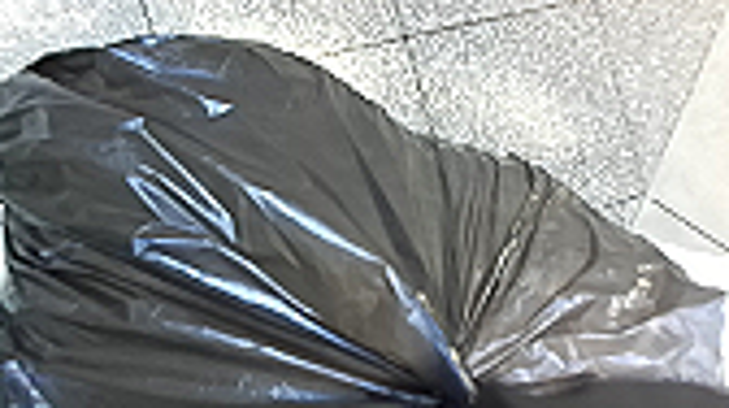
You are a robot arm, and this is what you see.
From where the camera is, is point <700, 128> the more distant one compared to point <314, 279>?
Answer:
Yes.
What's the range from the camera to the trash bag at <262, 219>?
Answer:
13.5 cm.
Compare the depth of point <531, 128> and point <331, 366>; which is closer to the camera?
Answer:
Point <331, 366>.
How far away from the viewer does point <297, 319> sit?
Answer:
12.4 cm.
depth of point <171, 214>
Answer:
13.9 cm.
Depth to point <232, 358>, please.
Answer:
12.8 cm.
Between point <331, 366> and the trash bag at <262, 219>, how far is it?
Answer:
5.3 cm.
